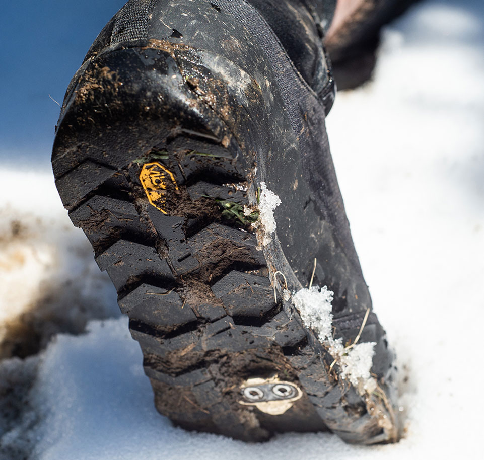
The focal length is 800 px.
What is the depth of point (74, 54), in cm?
40.1
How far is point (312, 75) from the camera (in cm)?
46.4
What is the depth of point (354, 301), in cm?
47.6
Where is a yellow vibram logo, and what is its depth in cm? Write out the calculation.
Pixel: (157, 183)
Opposite edges: (152, 162), (163, 213)
Apparent size = √((163 − 152)² + (213 − 162)²) = 52 px
Actual size ≈ 2.4 cm
Depth = focal length × actual size ÷ apparent size = 800 × 2.4 ÷ 52 = 36.9 cm
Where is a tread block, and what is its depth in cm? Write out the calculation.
Pixel: (108, 218)
Opposite edges: (69, 214), (145, 222)
Apparent size = √((145 − 69)² + (222 − 214)²) = 76 px
Actual size ≈ 3.7 cm
Depth = focal length × actual size ÷ apparent size = 800 × 3.7 ÷ 76 = 38.9 cm
